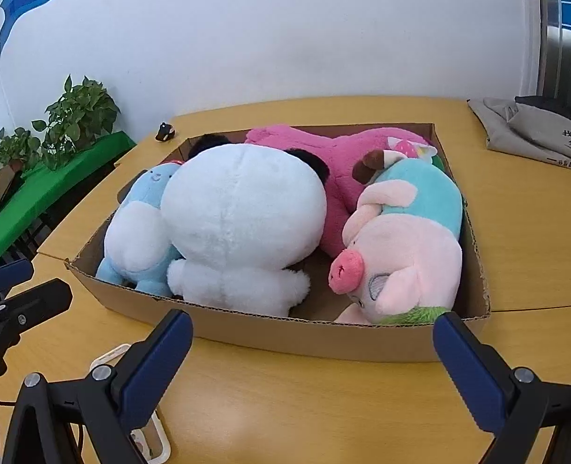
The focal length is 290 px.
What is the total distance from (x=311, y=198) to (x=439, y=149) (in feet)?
0.73

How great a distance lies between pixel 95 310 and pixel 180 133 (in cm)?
67.8

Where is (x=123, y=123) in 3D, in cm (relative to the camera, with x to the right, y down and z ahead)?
(-79.4, -51.0, 116.4)

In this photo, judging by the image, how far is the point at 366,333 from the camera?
192 mm

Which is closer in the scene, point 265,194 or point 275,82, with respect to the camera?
point 265,194

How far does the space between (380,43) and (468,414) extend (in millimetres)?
939

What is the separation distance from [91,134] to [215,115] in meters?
0.65

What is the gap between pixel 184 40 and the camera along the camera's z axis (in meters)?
0.85

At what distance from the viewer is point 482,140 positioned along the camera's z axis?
0.52 meters

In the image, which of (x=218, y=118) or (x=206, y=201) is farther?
(x=218, y=118)

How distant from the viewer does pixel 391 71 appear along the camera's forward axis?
2.551ft

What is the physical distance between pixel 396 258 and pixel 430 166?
0.11 m

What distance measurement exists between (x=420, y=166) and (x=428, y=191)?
34 mm

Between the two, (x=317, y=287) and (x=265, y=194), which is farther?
(x=317, y=287)

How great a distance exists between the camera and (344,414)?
0.681 feet

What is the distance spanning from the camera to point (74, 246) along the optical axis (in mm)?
477

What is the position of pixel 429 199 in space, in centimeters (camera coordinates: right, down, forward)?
(12.0, -2.7, 22.0)

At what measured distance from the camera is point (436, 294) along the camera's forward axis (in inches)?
7.20

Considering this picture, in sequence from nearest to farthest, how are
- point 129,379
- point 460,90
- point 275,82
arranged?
point 129,379 < point 460,90 < point 275,82

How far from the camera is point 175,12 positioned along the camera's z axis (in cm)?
77.8

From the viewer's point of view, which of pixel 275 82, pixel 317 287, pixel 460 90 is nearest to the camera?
pixel 317 287

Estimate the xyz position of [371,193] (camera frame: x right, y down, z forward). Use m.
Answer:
(0.075, -0.034, 0.247)

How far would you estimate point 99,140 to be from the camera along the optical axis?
1.09 m
